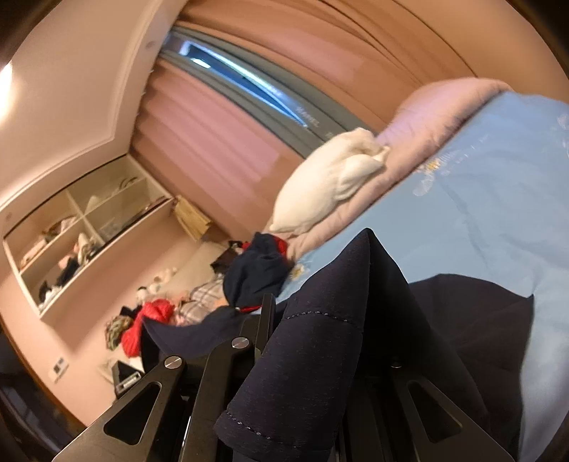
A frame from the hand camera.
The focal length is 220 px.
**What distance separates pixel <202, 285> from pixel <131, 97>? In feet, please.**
5.0 feet

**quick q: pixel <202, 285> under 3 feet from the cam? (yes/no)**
no

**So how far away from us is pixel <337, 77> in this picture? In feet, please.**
3.8 feet

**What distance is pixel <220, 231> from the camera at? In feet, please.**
5.7 feet

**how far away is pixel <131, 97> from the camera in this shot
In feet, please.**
3.8 feet

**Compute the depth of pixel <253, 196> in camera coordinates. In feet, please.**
5.0 feet

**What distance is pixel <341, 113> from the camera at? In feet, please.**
4.1 feet

